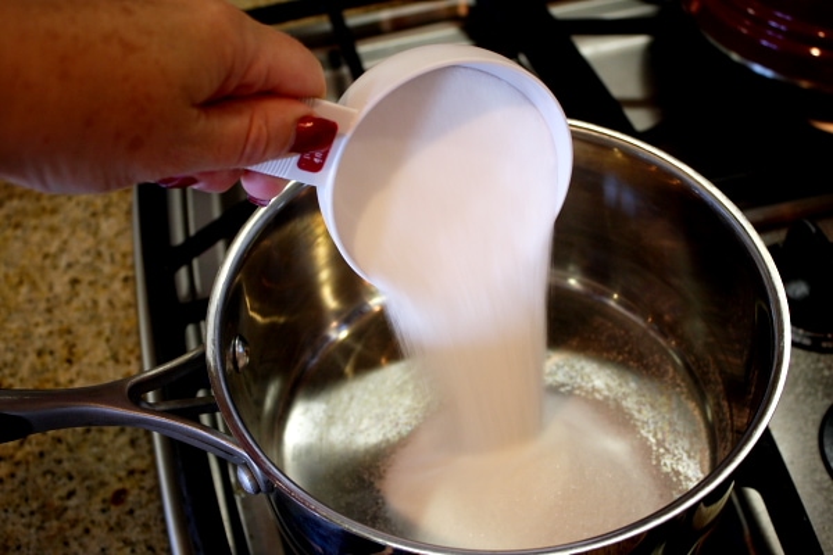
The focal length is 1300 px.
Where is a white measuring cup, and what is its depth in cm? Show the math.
Pixel: (382, 169)
Opposite edges: (251, 169), (546, 86)
Size in pixels = sqrt((546 - 251)^2 + (169 - 86)^2) = 306 px
Physical size: about 10.5 cm
Depth = focal length * physical size / size in pixels = 1300 * 10.5 / 306 = 44.6 cm
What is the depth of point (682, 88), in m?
0.618
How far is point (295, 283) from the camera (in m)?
0.574
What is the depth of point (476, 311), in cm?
52.1
